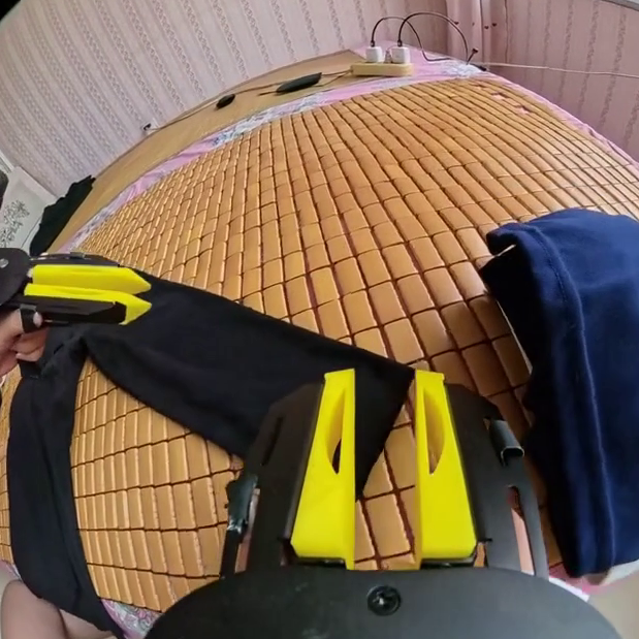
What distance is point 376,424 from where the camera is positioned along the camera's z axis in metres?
0.178

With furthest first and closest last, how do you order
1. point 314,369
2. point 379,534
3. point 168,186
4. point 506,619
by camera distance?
point 168,186, point 314,369, point 379,534, point 506,619

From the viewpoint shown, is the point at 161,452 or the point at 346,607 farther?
the point at 161,452

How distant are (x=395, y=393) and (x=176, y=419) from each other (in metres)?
0.197

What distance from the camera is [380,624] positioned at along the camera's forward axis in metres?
0.030

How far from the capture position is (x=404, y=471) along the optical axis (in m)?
0.159

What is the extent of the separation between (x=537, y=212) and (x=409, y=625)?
1.128 ft

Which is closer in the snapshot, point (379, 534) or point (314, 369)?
point (379, 534)

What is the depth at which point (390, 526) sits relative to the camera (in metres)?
0.142

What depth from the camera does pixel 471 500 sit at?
0.054 metres

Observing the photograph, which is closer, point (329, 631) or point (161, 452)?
point (329, 631)

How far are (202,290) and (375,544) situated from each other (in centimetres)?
29.4

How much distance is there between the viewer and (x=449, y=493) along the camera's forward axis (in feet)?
0.187

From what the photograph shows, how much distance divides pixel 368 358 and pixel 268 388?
3.22 inches

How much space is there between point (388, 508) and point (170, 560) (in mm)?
189

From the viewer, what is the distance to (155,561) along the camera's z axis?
0.175 m

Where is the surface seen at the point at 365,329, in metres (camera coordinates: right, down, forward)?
(0.036, 0.008, 0.225)

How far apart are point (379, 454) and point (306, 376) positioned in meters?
0.082

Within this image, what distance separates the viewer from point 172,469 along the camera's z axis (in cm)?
22.2

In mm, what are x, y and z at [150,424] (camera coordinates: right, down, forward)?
(-171, 93, 253)

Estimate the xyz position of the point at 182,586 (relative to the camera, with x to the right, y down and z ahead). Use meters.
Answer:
(-0.126, 0.199, 0.157)

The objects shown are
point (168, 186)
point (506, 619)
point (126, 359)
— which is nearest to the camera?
point (506, 619)

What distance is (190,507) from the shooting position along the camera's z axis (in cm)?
19.5
